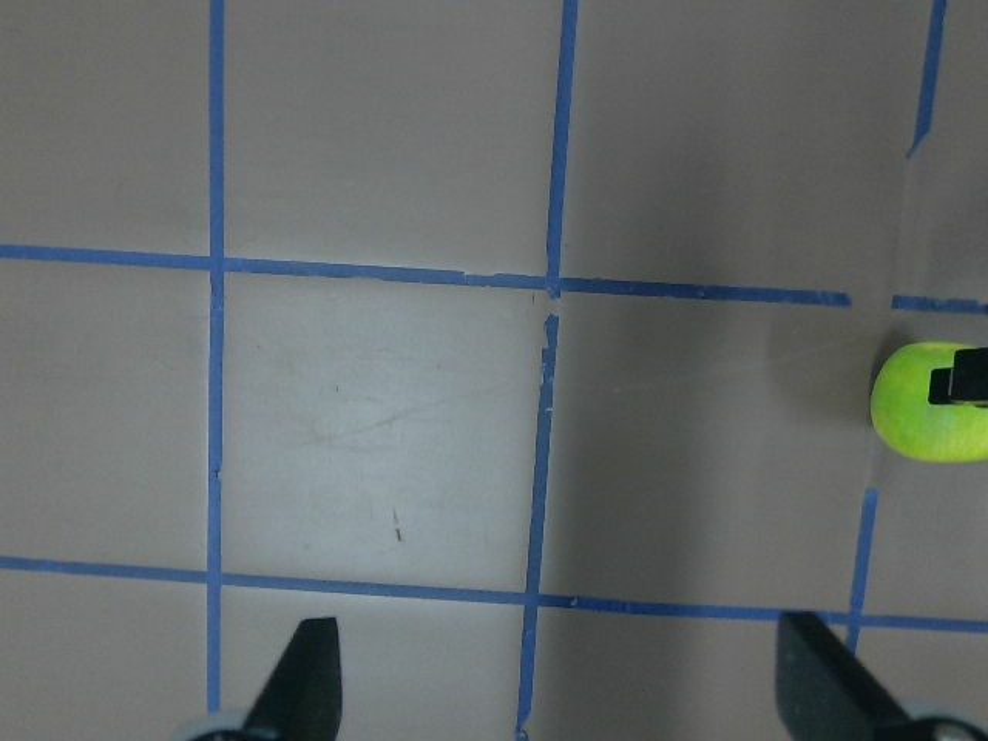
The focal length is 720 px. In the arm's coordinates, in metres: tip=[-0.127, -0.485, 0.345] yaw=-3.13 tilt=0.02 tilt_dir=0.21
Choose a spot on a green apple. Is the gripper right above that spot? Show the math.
Green apple: at (948, 433)
Where the gripper would land: (531, 394)
Gap right in the image ≈ 0.256 m
Gap up in the image ≈ -0.020 m
Image right, in the arm's axes = (cos(yaw), sin(yaw)) = (cos(-3.13), sin(-3.13)) = (-1.000, -0.012)
Image up, in the arm's axes = (-sin(yaw), cos(yaw)) = (0.012, -1.000)
Move = gap right · image right + gap up · image up = 0.256 · (-1.000, -0.012) + (-0.020) · (0.012, -1.000) = (-0.256, 0.017) m
Target = tip + move = (-0.127, -0.485) + (-0.256, 0.017) = (-0.383, -0.468) m
Length of the move = √((-0.256)² + 0.017²) = 0.257 m
Lined up (within 0.02 m)? 0.257 ≥ 0.02, so no
